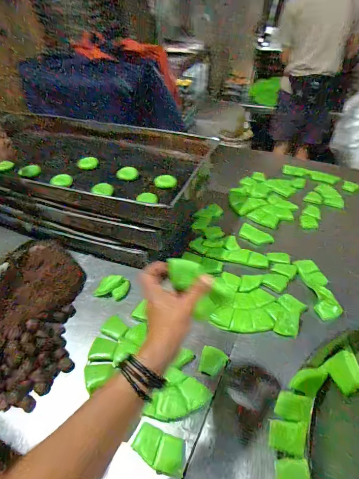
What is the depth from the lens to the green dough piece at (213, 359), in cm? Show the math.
Opposite edges: (217, 348), (207, 375)
Real size parallel to the image plane ≈ 5.6 cm
Apparent size = √((217 - 207)² + (375 - 348)²) = 29 px
Focal length ≈ 290 px
Depth = focal length × real size / apparent size = 290 × 5.6 / 29 = 56.0 cm
